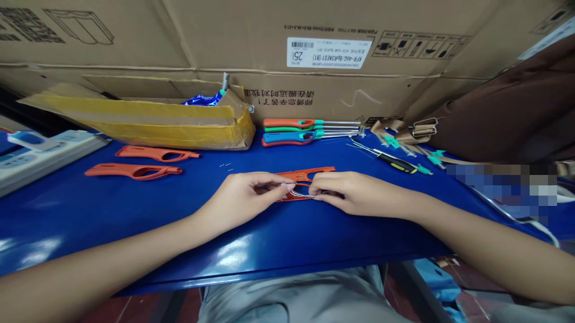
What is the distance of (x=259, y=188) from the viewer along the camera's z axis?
23.4cm

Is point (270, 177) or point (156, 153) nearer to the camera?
point (270, 177)

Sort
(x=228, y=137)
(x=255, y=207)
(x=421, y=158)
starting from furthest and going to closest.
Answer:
(x=421, y=158)
(x=228, y=137)
(x=255, y=207)

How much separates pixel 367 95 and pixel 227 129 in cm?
33.5

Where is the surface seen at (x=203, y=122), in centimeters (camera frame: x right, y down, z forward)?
(-14.8, -8.7, 24.2)

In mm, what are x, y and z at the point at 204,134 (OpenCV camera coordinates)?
(-163, -66, 268)

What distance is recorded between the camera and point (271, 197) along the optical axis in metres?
0.196

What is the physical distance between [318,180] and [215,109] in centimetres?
21.4

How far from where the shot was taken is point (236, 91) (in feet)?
0.914

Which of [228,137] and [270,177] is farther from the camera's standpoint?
[228,137]

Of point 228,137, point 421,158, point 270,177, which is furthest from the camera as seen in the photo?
point 421,158

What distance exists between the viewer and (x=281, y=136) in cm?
33.8

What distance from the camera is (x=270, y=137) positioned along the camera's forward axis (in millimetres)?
333

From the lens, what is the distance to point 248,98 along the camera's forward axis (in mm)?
326

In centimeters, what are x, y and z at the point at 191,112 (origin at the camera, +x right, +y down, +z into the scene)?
(-15.6, -10.0, 22.4)

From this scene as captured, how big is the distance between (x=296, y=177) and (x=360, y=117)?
12.03 inches

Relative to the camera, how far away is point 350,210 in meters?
0.199

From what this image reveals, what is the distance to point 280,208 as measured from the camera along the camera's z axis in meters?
0.237

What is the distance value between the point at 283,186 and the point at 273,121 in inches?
8.92

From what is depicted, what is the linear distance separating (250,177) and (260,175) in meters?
0.016

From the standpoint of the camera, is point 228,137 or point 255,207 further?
point 228,137

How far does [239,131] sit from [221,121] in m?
0.041

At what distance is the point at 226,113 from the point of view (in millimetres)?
229
